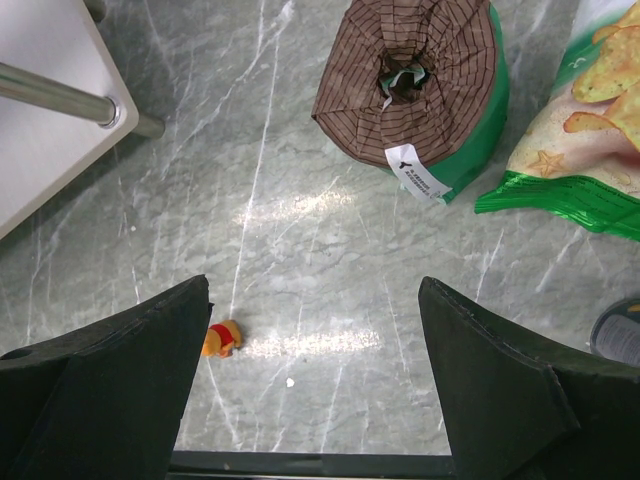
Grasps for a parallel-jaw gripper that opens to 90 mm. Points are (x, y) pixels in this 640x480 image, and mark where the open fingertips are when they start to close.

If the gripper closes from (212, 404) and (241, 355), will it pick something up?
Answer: No

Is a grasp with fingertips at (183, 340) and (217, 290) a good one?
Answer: No

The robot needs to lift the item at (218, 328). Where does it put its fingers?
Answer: [[229, 312], [230, 365]]

